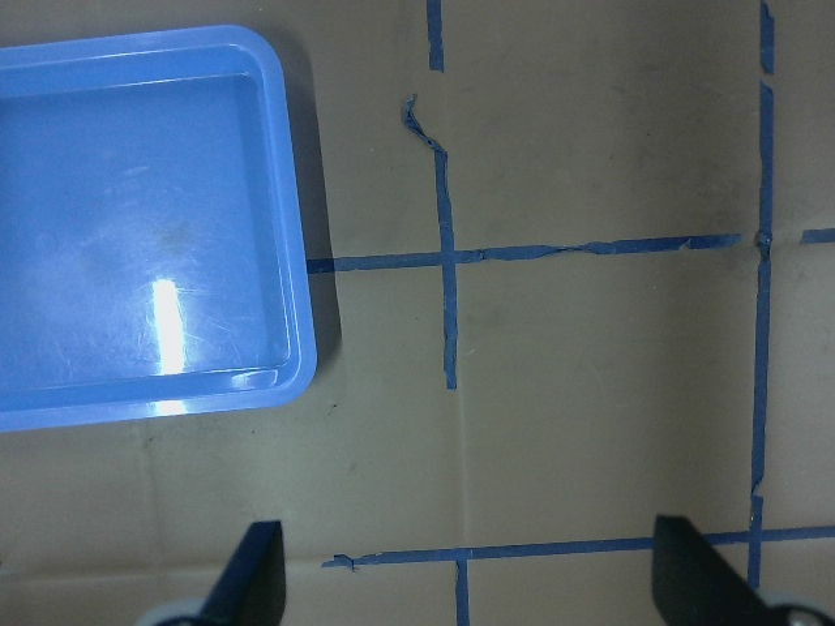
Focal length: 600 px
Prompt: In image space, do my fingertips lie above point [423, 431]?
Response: No.

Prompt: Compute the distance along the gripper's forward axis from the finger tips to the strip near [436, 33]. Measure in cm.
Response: Looks like 29.1 cm.

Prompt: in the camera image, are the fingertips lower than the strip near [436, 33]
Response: Yes.

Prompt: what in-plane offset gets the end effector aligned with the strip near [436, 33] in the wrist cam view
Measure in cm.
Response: 0.2 cm left and 23.2 cm up should do it.

